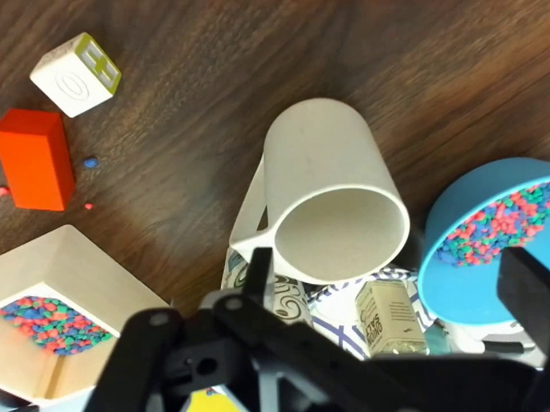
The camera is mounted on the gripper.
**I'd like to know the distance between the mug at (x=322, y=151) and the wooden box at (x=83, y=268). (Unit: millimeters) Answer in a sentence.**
A straight line from the mug at (x=322, y=151) to the wooden box at (x=83, y=268) would be 227 mm long.

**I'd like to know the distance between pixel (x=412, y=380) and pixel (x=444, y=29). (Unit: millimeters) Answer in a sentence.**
A straight line from pixel (x=412, y=380) to pixel (x=444, y=29) would be 255 mm long.

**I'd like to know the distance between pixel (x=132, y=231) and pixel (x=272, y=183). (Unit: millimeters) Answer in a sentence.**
A straight line from pixel (x=132, y=231) to pixel (x=272, y=183) would be 171 mm long.

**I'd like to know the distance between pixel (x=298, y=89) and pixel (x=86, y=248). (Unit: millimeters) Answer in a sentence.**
A straight line from pixel (x=298, y=89) to pixel (x=86, y=248) would be 222 mm long.

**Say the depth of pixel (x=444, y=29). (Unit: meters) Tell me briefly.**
Pixel (x=444, y=29) appears at a camera distance of 0.265 m.

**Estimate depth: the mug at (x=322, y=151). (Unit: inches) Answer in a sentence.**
From where the picture was taken, the mug at (x=322, y=151) is about 9.4 in away.

